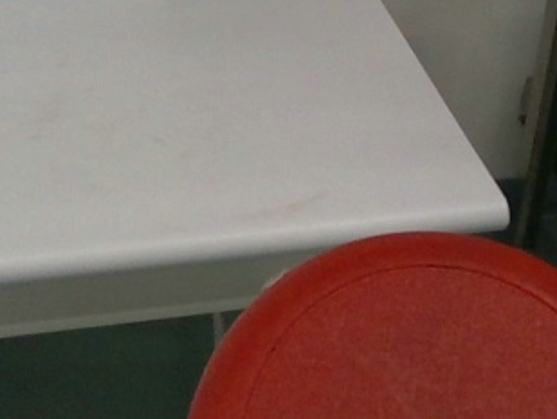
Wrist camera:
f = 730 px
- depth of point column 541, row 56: 48.2 inches
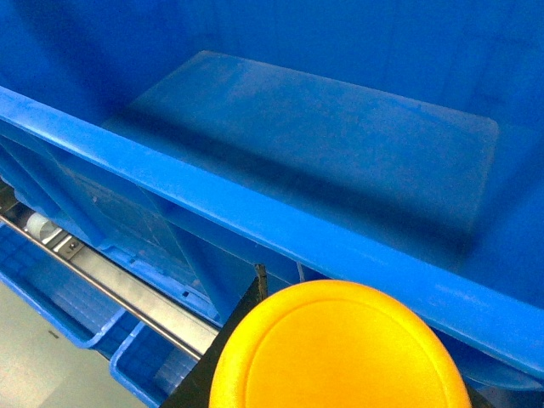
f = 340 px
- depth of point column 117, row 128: 15.8 inches
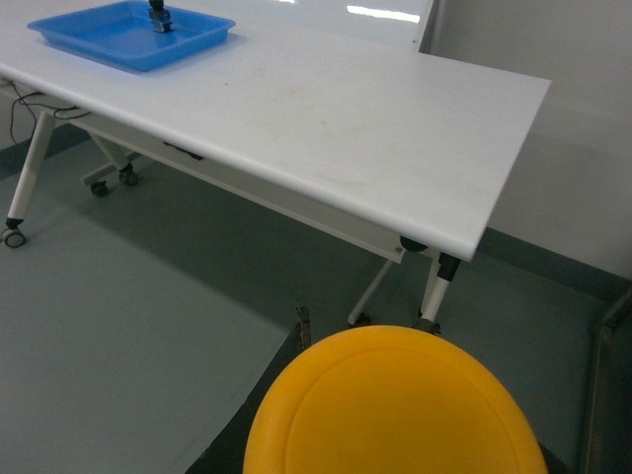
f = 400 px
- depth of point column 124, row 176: 64.3 inches
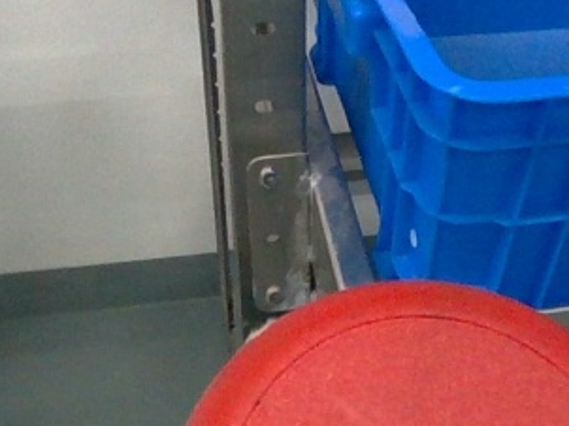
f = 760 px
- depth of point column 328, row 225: 18.5 inches
